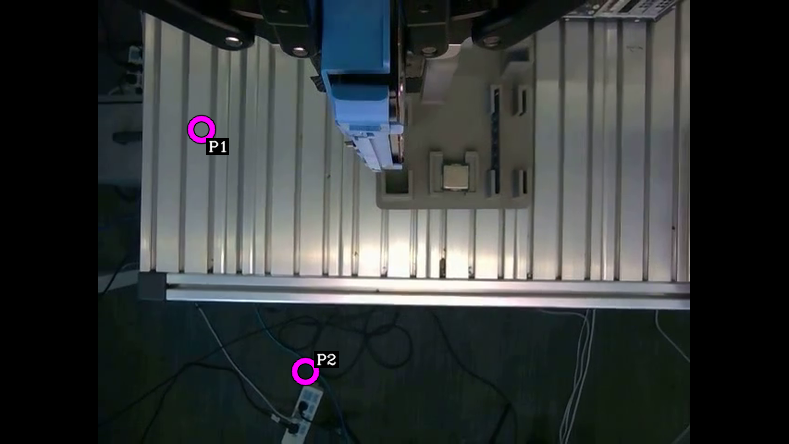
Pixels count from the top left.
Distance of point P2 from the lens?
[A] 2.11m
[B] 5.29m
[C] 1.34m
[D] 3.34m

[C]

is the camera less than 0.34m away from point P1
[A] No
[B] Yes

[A]

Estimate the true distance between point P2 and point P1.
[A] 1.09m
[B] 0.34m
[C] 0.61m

[A]

